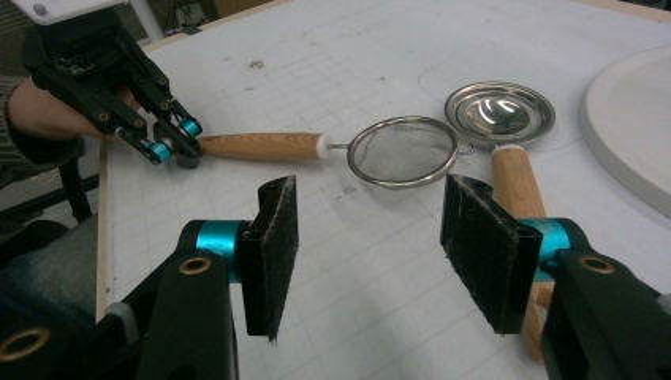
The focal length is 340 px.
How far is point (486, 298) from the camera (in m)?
0.082
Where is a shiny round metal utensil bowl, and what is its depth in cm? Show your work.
Position in the image: (499, 114)
Opposite edges: (447, 118), (551, 107)
Apparent size = sqrt((551 - 447)^2 + (118 - 107)^2) = 105 px
Physical size ≈ 7.0 cm
Distance from the camera = focal length * physical size / apparent size = 340 * 7.0 / 105 = 22.7 cm
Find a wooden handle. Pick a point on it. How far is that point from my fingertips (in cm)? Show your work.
Where the fingertips would meet: at (363, 215), depth ≈ 11.2 cm
Wooden handle: at (271, 146), depth ≈ 24.9 cm
Ahead = object depth - fingertip depth = 24.9 - 11.2 = 13.7 cm
Right of the fingertips ≈ -5.5 cm
Down from the fingertips ≈ -4.0 cm
Straight-line distance = sqrt(ahead^2 + right^2 + down^2) = sqrt(13.7^2 + (-5.5)^2 + (-4.0)^2) = 15.3 cm
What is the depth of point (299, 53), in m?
0.397
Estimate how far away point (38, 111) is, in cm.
27.5
